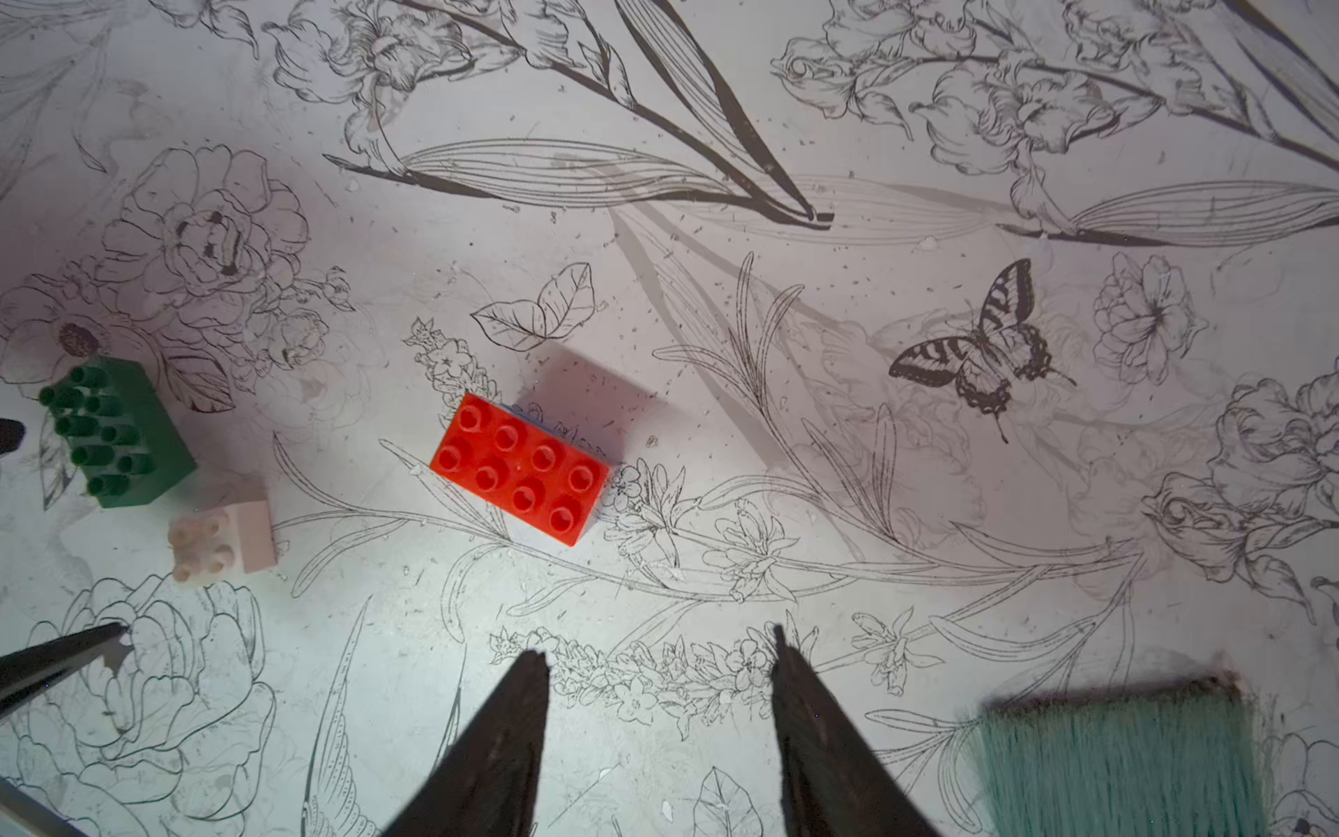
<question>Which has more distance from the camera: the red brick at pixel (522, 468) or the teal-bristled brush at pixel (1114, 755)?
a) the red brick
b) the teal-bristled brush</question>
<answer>b) the teal-bristled brush</answer>
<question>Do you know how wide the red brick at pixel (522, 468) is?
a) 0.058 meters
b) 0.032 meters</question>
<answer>b) 0.032 meters</answer>
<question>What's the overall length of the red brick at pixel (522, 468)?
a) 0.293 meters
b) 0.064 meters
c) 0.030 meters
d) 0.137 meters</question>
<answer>b) 0.064 meters</answer>
